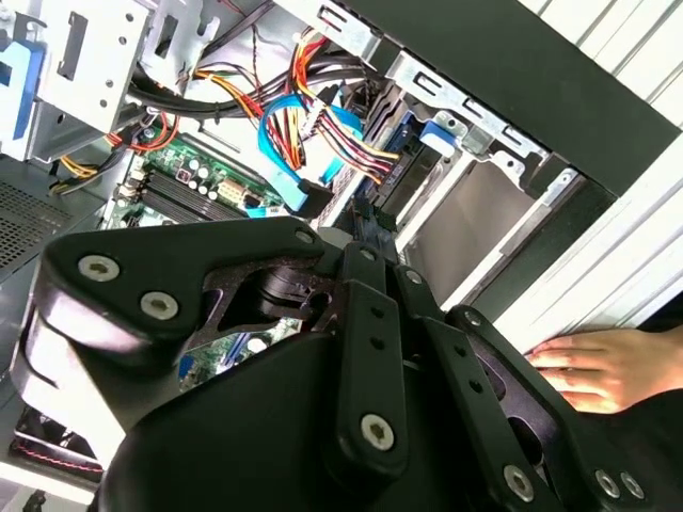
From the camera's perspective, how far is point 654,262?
413mm

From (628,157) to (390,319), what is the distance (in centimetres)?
16.3

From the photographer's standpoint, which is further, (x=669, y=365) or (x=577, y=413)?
(x=669, y=365)

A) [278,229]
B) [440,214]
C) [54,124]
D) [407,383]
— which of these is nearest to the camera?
[407,383]

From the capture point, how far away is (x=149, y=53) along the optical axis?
280 mm

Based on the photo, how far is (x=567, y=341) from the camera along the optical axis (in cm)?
43.4

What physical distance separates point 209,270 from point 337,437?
4.2 centimetres

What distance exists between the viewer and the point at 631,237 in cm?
40.0

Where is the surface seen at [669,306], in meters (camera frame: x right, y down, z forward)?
(0.354, 0.057, 0.449)

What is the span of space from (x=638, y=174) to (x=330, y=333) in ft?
0.586

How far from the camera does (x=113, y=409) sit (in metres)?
0.063

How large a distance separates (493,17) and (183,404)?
175 mm

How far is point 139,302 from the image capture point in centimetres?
6.8

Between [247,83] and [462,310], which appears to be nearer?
[462,310]

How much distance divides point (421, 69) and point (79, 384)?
16.7cm

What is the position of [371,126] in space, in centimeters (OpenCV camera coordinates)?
(2.1, -8.4, 27.8)

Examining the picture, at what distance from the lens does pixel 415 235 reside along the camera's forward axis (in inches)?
15.87

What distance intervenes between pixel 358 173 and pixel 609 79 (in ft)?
0.389

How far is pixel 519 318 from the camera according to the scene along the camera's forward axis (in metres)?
0.453

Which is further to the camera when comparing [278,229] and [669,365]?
[669,365]

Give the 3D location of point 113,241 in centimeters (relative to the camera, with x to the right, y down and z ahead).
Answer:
(-4.2, -0.2, 7.7)

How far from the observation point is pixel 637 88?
0.340m

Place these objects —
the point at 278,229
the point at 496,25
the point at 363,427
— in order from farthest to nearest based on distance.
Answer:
the point at 496,25
the point at 278,229
the point at 363,427
